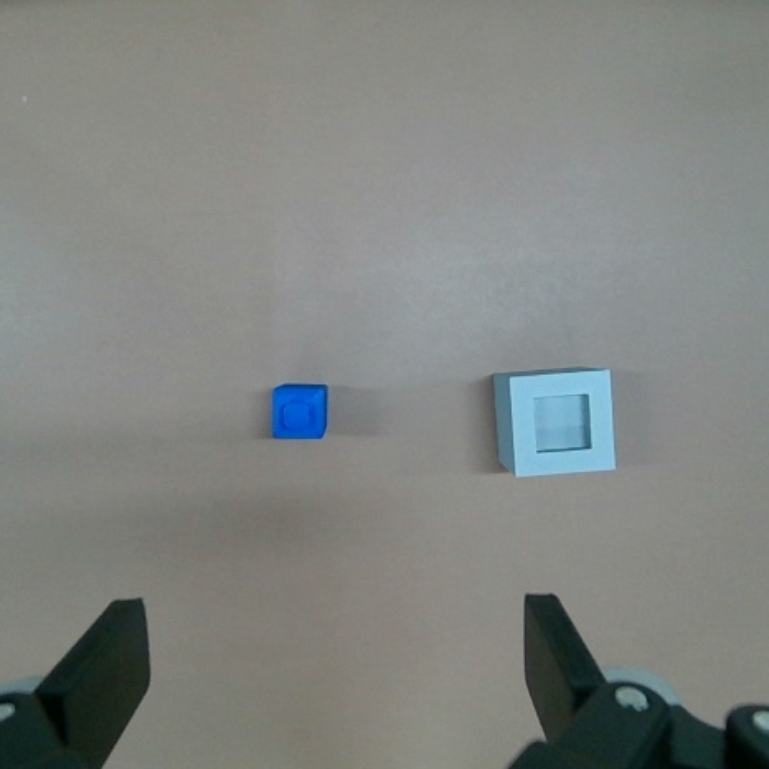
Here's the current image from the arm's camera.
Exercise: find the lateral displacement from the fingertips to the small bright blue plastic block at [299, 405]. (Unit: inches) 2.6 inches to the left.
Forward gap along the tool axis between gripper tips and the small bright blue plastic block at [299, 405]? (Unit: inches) About 16.2 inches.
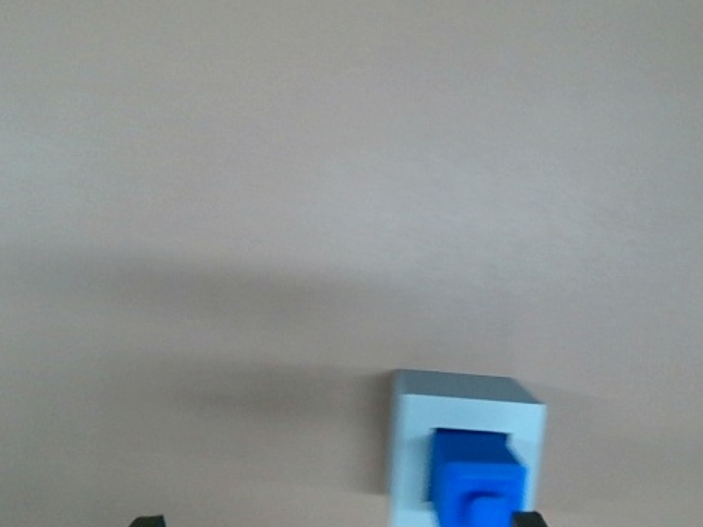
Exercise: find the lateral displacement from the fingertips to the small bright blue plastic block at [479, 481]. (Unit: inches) 2.4 inches to the right.
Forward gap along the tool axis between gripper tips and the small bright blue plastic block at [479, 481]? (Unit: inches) About 5.9 inches.
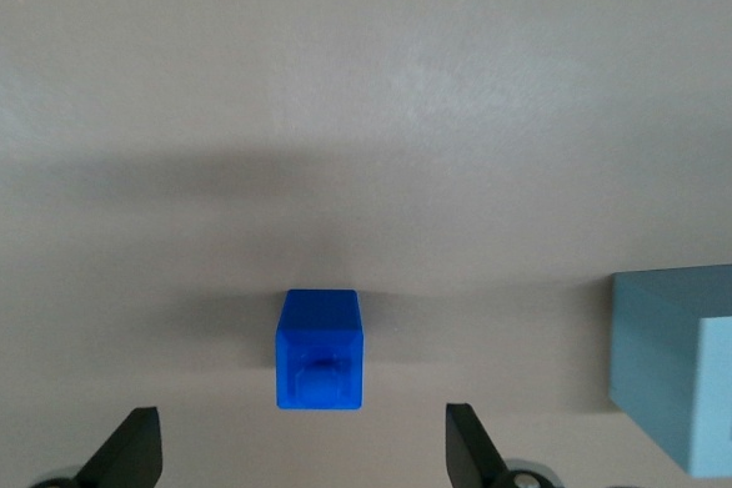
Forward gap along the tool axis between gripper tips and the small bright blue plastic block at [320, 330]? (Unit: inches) About 3.5 inches.
